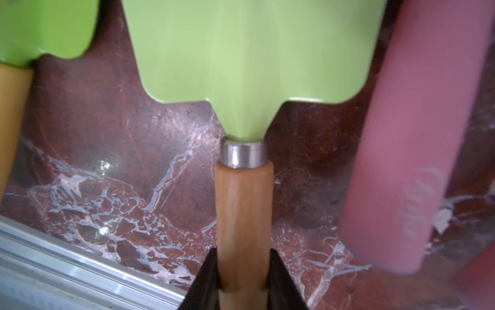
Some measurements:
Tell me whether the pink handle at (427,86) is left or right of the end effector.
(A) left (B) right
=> (B)
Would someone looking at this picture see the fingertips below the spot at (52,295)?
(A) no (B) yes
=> (A)
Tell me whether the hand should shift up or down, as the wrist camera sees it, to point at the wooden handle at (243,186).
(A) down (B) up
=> (B)
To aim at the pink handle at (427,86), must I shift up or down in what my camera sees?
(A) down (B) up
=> (B)
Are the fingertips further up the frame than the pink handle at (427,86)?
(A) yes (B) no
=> (B)
